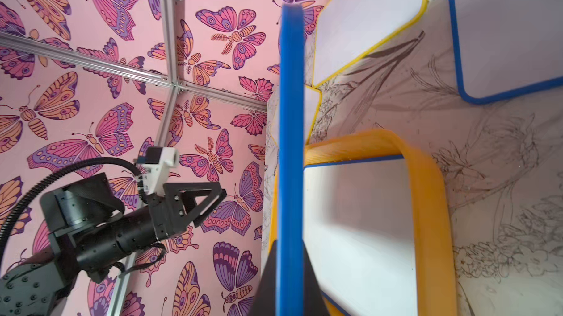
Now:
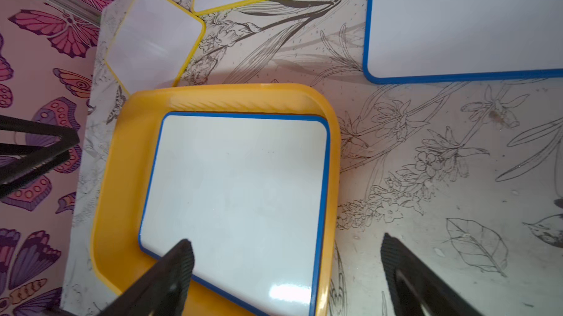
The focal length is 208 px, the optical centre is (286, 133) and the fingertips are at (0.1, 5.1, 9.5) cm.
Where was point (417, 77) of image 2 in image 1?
[526, 87]
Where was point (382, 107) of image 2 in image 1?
[495, 129]
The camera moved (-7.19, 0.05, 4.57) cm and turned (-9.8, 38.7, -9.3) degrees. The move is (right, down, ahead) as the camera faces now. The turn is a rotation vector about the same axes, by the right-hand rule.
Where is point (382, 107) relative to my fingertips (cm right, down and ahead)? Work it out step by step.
Match in image 1: (495, 129)
Lens distortion: small
Corrected for the turn = (495, 129) rotated by (9.8, -38.7, 9.3) degrees = (311, 113)
Shift in x = 311 − 382 = -71 px
Pixels from centre = 311 − 286 = 25 px
Depth = (focal length × move right − pixels from centre × move ahead) ÷ shift = (208 × (-7.19) − 25 × 4.57) ÷ (-71) = (-1495.52 − 114.25) ÷ (-71) = -1609.77 ÷ (-71) = 22.7 cm
Right of the camera ≈ 10.5 cm
Down from the camera ≈ -2.6 cm
Offset = (right, down, depth) − fingertips = (10.5, -2.6, 22.7) − (0.1, 5.1, 9.5) = (10.4, -7.7, 13.2) cm
If I closed now, would that point be between the fingertips? no
